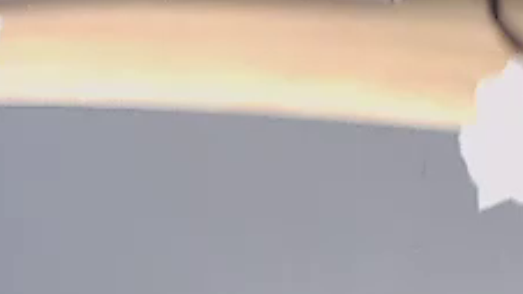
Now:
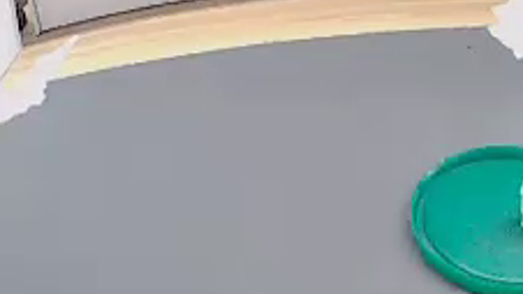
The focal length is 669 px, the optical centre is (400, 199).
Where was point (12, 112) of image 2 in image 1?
out of view
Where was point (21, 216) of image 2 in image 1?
out of view
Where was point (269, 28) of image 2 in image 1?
[194, 70]
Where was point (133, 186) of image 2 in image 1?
out of view
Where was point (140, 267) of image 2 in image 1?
out of view
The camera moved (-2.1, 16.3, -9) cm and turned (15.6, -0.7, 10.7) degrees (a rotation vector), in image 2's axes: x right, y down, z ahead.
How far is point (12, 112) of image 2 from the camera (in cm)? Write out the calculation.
Match in image 1: out of view, so can't triangulate
Estimated depth ≈ 38.3 cm
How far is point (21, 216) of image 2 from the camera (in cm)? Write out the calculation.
Match in image 1: out of view, so can't triangulate
Estimated depth ≈ 29.8 cm
